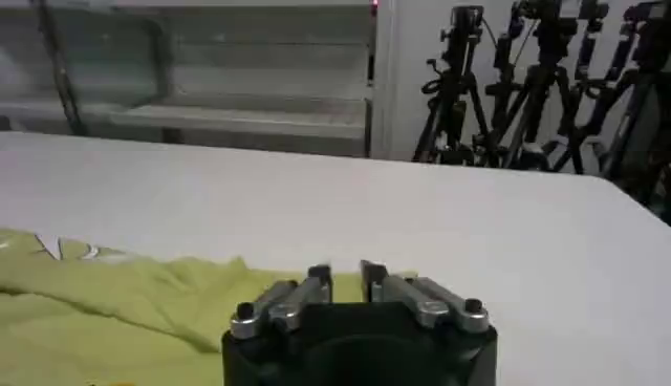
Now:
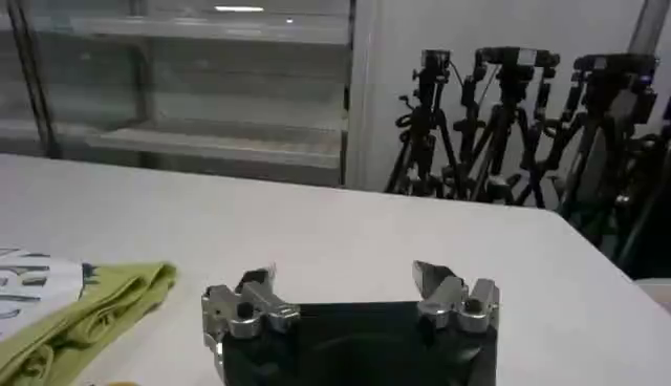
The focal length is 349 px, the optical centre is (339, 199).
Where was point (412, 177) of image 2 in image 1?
[440, 146]
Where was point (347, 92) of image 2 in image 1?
[372, 59]
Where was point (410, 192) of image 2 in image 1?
[438, 161]
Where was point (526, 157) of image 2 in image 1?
[565, 122]
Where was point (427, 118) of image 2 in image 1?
[456, 82]
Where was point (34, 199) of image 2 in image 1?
[60, 179]
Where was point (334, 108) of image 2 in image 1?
[358, 76]
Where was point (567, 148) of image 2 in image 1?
[612, 110]
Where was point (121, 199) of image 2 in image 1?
[144, 177]
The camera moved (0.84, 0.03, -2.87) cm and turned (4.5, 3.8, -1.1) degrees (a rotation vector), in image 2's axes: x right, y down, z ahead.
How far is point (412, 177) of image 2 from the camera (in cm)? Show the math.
In image 1: (440, 146)
Lens distortion: small
Without the rotation = (440, 146) rotated by (-4.5, -3.8, 1.1) degrees = (415, 176)
Disparity in x = 415 − 412 = 3 px, too small to triangulate
Depth by eye ≈ 113.0 cm
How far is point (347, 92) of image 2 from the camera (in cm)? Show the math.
In image 1: (372, 59)
Lens distortion: small
Without the rotation = (372, 59) rotated by (-4.5, -3.8, 1.1) degrees = (350, 91)
Disparity in x = 350 − 347 = 3 px, too small to triangulate
Depth by eye ≈ 91.4 cm
